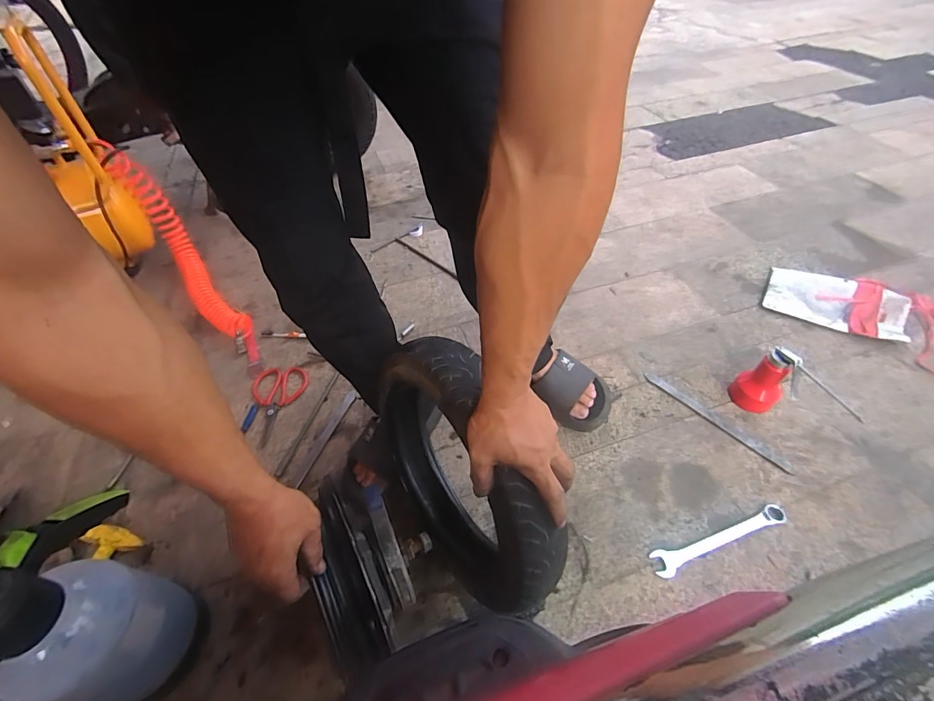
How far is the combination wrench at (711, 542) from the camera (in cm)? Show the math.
Edge pixels: (656, 570), (787, 517)
Physical size across the view ≈ 22.8 cm
Size in pixels = √((787 − 656)² + (570 − 517)²) = 141 px
Focal length ≈ 420 px
Depth = focal length × physical size ÷ size in pixels = 420 × 22.8 ÷ 141 = 67.9 cm
